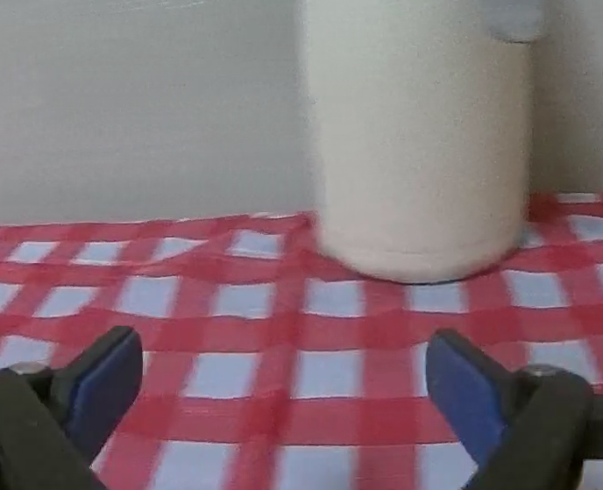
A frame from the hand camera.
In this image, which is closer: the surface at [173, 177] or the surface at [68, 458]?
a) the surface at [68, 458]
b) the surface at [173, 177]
a
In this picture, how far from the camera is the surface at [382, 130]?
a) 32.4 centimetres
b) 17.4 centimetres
a
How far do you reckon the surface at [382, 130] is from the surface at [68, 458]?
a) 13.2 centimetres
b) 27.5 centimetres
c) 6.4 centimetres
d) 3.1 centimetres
b
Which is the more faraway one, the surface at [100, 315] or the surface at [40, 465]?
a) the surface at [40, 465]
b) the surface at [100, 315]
b
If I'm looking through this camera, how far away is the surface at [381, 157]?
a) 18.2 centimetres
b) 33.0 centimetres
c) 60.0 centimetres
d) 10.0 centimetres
b
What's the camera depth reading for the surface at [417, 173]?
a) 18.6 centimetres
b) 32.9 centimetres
b
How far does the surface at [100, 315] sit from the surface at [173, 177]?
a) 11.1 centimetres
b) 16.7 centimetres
b
